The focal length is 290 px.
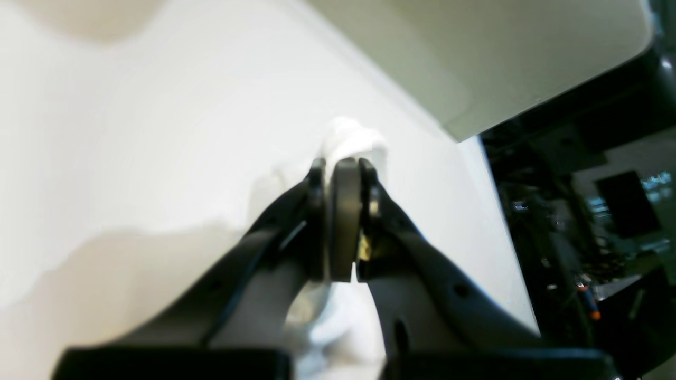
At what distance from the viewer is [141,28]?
0.904 feet

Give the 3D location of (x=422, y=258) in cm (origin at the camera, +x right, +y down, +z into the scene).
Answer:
(2.0, 1.6, 7.2)

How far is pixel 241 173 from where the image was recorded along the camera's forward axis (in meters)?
0.289

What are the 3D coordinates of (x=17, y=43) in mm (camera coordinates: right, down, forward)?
(-236, -108, 200)

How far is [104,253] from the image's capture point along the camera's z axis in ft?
0.622

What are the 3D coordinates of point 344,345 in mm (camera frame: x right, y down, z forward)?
(0, 154, 290)

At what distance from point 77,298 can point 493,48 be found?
651 millimetres

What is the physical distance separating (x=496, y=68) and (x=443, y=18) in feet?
0.500

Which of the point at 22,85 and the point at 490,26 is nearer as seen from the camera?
the point at 22,85

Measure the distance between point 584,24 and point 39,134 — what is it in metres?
0.704

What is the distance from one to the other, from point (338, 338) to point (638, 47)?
677mm

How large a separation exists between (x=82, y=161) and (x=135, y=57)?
0.117m

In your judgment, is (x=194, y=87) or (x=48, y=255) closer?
(x=48, y=255)

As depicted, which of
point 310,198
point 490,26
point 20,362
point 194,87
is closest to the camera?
point 310,198

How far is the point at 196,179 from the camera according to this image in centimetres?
25.4

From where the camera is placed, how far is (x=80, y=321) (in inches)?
6.64

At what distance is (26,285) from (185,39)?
26.3 centimetres

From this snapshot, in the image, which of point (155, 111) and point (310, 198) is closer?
point (310, 198)

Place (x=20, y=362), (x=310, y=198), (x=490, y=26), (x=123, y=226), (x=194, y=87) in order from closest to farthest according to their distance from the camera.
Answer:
1. (x=310, y=198)
2. (x=20, y=362)
3. (x=123, y=226)
4. (x=194, y=87)
5. (x=490, y=26)

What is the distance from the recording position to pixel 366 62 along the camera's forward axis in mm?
563

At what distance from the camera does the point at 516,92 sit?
0.592 meters

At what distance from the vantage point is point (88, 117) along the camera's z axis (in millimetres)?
214

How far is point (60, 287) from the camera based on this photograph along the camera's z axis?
0.168 meters
